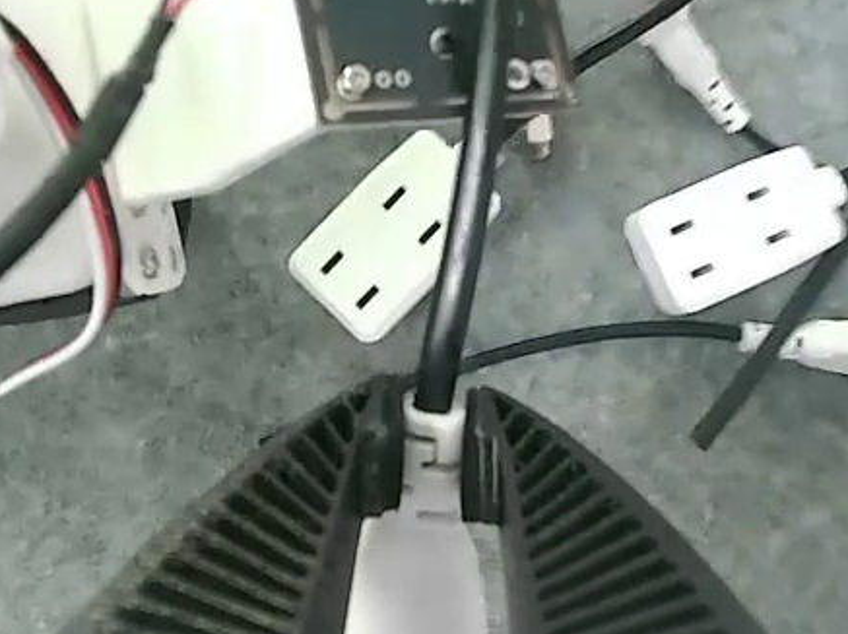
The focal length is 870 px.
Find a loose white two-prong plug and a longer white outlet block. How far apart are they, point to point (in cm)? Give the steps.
Loose white two-prong plug: at (847, 346), depth ≈ 22.3 cm
Longer white outlet block: at (742, 233), depth ≈ 22.0 cm
Offset across the image ≈ 3.9 cm
Depth offset = 22.3 - 22.0 = 0.3 cm
Total distance = √(offset across the image² + depth offset²) = √(3.9² + 0.3²) = 3.9 cm
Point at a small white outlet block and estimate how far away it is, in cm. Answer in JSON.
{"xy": [391, 237], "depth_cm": 21.1}
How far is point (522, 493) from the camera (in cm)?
10.9
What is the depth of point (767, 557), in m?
0.231
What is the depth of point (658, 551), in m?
0.095
